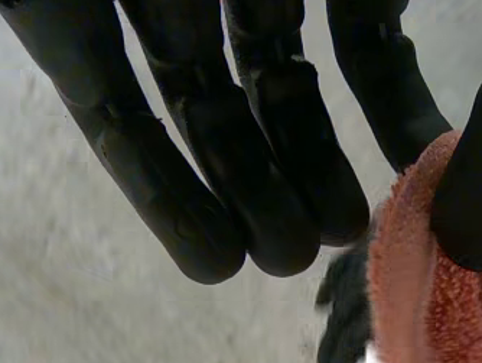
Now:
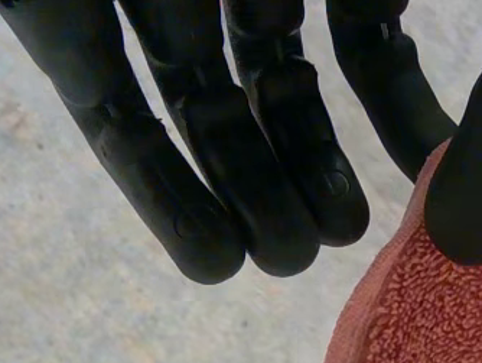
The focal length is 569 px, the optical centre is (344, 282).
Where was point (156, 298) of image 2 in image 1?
out of view
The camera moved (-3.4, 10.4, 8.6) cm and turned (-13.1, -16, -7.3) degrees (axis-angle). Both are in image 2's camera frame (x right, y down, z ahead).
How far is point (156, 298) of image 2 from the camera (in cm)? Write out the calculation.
Same point in image 1: out of view, so can't triangulate
Estimated depth ≈ 60.4 cm
